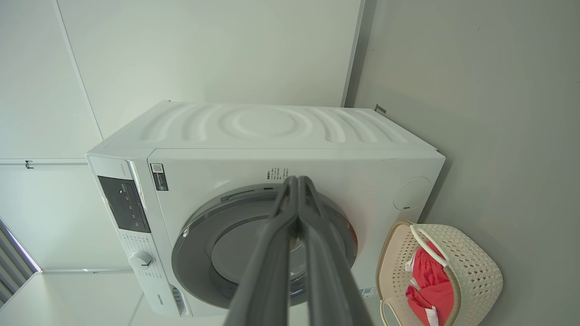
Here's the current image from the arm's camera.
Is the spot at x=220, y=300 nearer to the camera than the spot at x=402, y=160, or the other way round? spot at x=402, y=160
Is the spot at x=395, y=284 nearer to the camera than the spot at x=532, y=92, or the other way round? spot at x=532, y=92
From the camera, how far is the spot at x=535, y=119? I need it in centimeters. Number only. 33.9
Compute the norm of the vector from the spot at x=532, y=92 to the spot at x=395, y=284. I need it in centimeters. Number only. 49.0
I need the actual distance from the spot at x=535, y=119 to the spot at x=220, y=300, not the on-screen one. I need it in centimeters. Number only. 76.6
